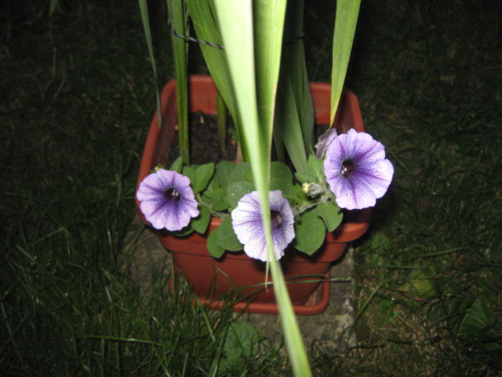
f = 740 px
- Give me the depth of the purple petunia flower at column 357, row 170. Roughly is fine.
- 64 centimeters
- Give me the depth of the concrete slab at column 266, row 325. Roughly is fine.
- 93 centimeters
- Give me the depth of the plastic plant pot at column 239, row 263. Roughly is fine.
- 82 centimeters
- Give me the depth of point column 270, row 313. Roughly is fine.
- 93 centimeters
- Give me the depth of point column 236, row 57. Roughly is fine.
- 43 centimeters
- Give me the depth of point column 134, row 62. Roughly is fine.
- 121 centimeters
